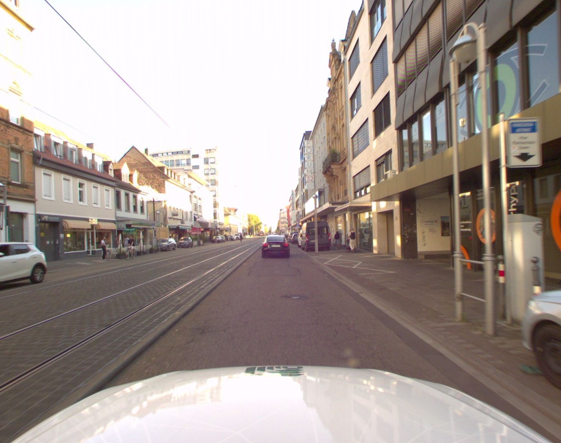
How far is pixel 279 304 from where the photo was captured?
7.52m

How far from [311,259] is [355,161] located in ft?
36.5

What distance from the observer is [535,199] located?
9.30 m

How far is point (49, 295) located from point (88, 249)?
25.8 meters

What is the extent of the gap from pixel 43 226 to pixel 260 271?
70.8 ft

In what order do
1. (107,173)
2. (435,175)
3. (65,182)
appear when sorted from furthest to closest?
(107,173) → (65,182) → (435,175)

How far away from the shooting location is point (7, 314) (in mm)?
6707

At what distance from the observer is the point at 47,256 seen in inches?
528

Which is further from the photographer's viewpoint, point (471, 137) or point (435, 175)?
point (435, 175)

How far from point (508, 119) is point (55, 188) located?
29531 mm

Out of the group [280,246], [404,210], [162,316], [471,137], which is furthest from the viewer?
[280,246]

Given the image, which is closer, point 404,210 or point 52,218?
point 404,210

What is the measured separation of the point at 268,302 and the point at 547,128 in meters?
6.18

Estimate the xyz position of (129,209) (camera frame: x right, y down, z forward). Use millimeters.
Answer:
(-17353, -1354, 40121)

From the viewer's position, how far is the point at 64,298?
8459 millimetres

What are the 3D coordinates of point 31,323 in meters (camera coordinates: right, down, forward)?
(-4.36, 1.77, 6.00)

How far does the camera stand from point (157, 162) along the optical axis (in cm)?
6129

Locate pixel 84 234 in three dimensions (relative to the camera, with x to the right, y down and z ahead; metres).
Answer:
(-17.14, 1.14, 30.33)

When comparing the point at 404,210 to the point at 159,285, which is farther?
the point at 404,210

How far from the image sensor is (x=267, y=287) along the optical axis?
32.1 ft

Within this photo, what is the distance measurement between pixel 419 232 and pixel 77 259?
24538 millimetres

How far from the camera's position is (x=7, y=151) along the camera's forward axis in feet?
71.6

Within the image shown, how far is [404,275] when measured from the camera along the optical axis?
1153cm
